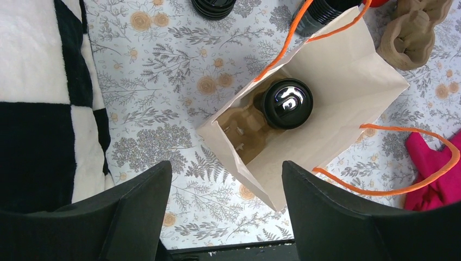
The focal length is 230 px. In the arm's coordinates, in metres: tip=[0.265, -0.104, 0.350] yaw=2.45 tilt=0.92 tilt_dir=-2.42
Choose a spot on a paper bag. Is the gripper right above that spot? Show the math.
Paper bag: at (356, 84)
Spot straight below the gripper: (196, 147)
Gap right in the image ≈ 0.196 m
Gap up in the image ≈ 0.088 m
Image right, in the arm's axes = (cos(yaw), sin(yaw)) = (cos(2.45), sin(2.45)) = (-0.770, 0.638)
Image up, in the arm's axes = (-sin(yaw), cos(yaw)) = (-0.638, -0.770)
Move = gap right × image right + gap up × image up = 0.196 × (-0.770, 0.638) + 0.088 × (-0.638, -0.770) = (-0.207, 0.057) m
New position = tip + move = (0.265, -0.104) + (-0.207, 0.057) = (0.058, -0.047) m
Length of the move = √((-0.207)² + 0.057²) = 0.215 m
Lined up (within 0.02 m)? 0.215 ≥ 0.02, so no
